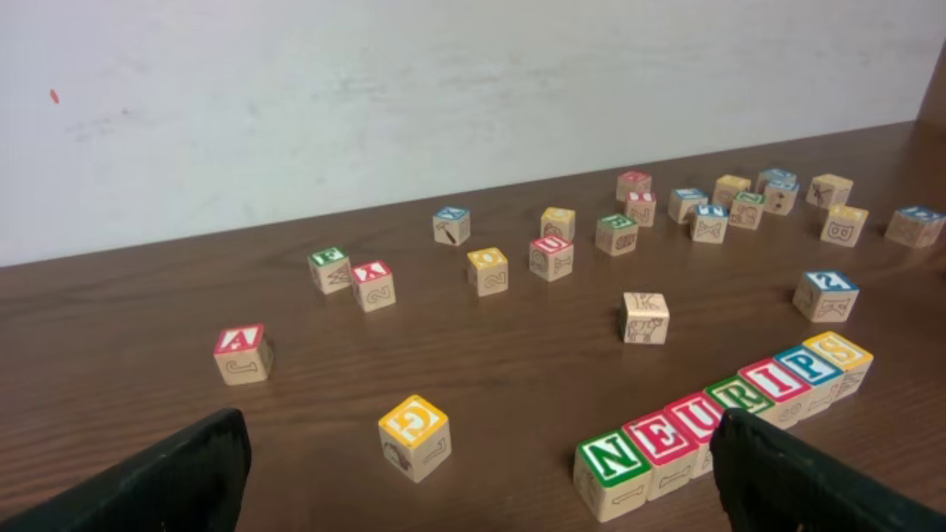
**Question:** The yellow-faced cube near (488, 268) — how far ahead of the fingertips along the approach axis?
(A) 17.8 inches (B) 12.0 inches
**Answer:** B

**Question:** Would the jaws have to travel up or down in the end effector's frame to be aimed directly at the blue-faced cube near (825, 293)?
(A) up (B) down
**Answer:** B

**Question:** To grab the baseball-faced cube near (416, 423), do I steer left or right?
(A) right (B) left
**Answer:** B

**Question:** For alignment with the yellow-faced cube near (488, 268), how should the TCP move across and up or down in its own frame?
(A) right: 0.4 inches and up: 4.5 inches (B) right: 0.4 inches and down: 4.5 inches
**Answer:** B

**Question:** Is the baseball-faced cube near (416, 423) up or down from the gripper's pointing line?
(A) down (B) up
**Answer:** A

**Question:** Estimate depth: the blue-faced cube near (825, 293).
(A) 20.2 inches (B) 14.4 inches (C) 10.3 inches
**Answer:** B

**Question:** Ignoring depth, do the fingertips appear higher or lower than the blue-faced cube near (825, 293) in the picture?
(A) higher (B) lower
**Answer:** B

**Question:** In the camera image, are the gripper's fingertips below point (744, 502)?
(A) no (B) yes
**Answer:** A

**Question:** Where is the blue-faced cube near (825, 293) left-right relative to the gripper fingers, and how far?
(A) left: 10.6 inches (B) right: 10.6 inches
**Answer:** B

